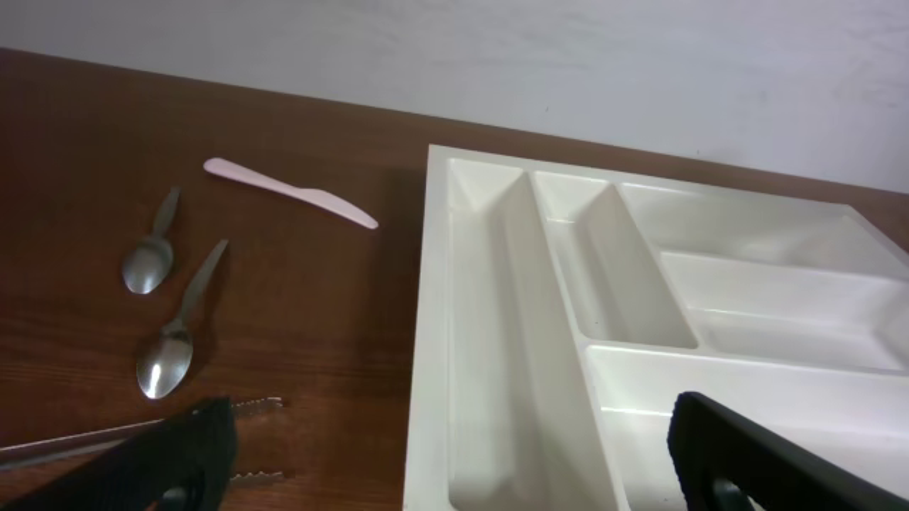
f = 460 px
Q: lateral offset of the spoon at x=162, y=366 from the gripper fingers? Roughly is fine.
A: Estimate: 16 centimeters left.
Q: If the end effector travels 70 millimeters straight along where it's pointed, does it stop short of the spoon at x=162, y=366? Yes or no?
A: yes
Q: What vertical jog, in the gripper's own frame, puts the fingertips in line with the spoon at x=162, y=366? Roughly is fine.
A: It's 9 centimeters down.
